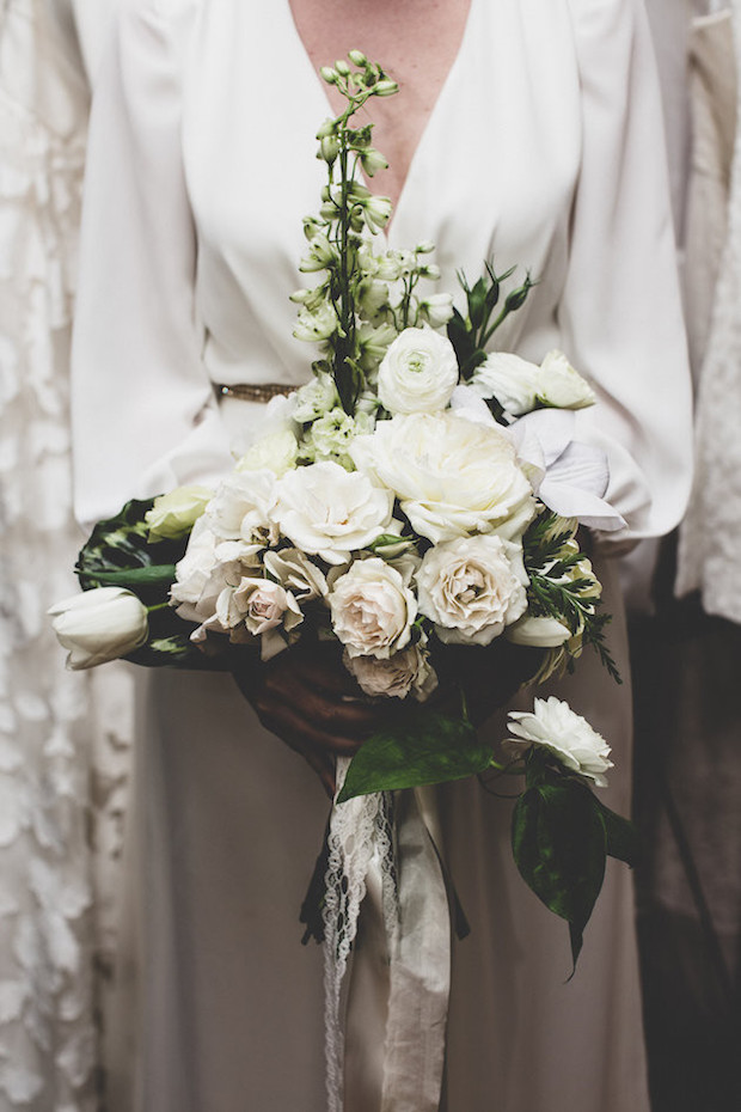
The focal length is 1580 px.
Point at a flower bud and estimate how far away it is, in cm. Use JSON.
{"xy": [99, 625], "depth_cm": 108.0}
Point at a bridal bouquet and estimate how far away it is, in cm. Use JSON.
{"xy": [390, 525], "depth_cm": 101.5}
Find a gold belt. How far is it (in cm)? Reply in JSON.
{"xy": [252, 391], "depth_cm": 134.0}
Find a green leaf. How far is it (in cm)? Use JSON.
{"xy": [559, 847], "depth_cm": 101.7}
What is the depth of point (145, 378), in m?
1.31
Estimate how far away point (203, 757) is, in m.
1.34
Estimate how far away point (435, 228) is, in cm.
124.6
